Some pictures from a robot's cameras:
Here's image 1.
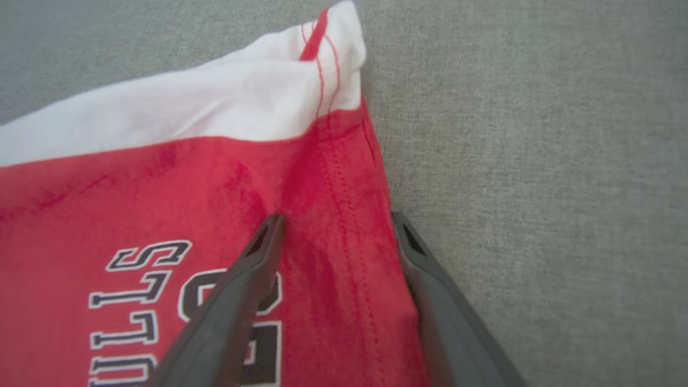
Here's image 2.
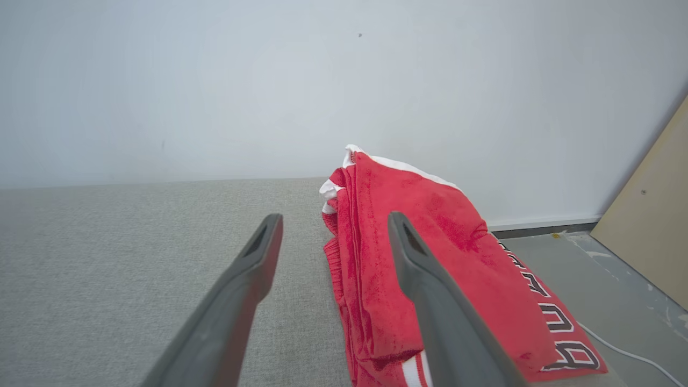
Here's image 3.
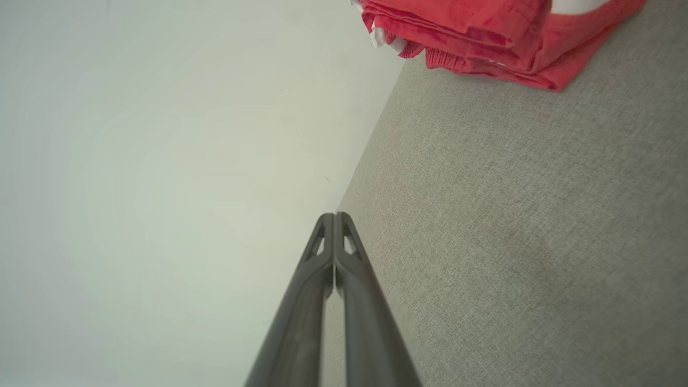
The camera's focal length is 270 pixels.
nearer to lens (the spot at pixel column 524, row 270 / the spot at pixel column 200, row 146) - the spot at pixel column 524, row 270
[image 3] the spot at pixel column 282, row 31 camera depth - 47cm
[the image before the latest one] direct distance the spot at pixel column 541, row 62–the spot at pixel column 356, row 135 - 43cm
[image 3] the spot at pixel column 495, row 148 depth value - 20cm
